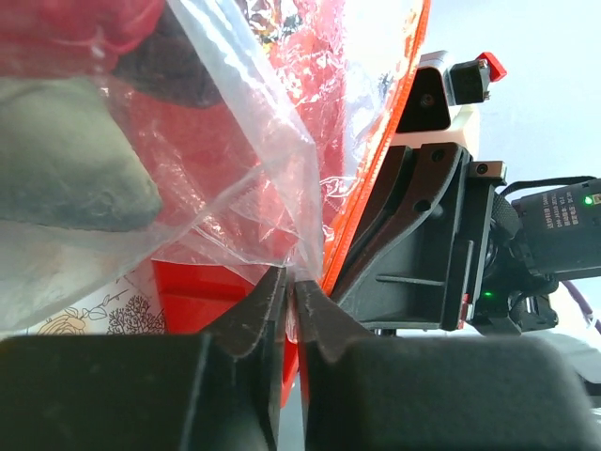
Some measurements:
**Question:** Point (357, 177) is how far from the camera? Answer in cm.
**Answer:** About 13.9 centimeters.

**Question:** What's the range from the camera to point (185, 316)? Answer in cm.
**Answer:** Around 21.6 centimeters.

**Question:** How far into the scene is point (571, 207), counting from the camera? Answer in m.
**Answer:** The camera is 0.227 meters from point (571, 207).

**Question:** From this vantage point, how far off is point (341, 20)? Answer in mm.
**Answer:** Approximately 124 millimeters.

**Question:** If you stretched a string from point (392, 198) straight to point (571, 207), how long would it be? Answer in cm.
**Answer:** Somewhere around 12.1 centimeters.

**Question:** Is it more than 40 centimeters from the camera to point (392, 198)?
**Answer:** nope

